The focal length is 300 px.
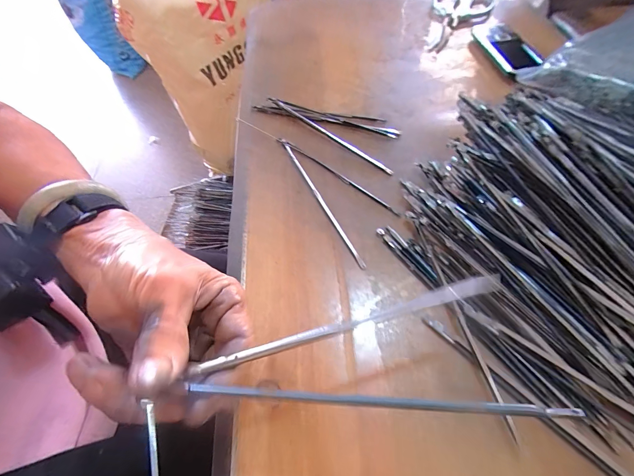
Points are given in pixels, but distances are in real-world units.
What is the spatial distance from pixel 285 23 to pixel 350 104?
24.1 cm

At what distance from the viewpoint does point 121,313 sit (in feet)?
0.593

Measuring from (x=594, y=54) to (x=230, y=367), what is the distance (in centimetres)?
47.5

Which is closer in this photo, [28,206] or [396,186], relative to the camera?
[28,206]

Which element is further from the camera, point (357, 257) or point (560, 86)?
point (560, 86)

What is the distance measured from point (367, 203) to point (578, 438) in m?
0.230

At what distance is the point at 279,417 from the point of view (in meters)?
0.211

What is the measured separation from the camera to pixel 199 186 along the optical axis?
95.4cm

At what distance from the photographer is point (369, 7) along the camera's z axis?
0.529 m

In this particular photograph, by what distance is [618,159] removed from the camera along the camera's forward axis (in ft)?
0.757

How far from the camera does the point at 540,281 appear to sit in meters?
0.236

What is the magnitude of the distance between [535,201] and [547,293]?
0.074m

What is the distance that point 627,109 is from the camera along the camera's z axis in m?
0.319

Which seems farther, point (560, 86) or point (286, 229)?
point (560, 86)

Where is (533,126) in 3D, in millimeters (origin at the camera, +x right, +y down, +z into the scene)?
(187, -96, 258)

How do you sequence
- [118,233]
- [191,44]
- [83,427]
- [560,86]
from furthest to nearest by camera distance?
[191,44]
[560,86]
[83,427]
[118,233]

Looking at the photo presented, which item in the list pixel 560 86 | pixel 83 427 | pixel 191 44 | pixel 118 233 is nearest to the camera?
pixel 118 233

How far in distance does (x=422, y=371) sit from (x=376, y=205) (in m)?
0.154

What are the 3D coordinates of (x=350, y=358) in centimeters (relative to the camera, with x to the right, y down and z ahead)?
(2.6, 9.2, 23.0)

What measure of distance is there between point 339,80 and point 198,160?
93.2 cm

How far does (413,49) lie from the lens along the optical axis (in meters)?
0.451

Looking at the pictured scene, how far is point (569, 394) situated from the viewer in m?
0.208

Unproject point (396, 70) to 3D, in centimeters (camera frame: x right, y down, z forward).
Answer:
(11.3, -23.8, 42.4)
